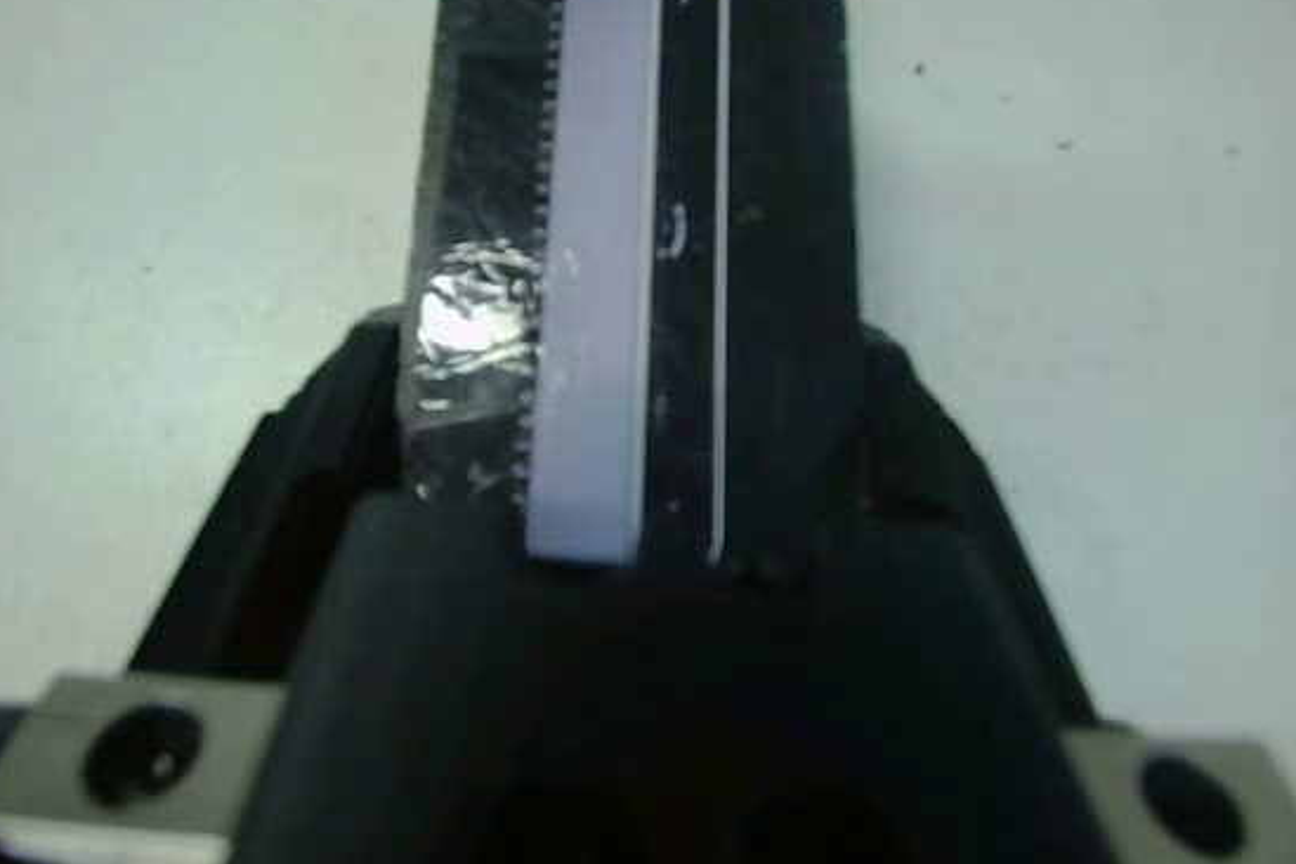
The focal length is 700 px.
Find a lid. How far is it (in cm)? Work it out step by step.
Pixel: (610, 286)
Edges: (419, 204), (852, 230)
Apparent size = sqrt((852 - 419)^2 + (230 - 204)^2) = 434 px
True size ≈ 5.7 cm
Distance = focal length * true size / apparent size = 700 * 5.7 / 434 = 9.2 cm
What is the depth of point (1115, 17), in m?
0.162
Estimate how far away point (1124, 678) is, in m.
0.121
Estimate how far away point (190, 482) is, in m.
0.123
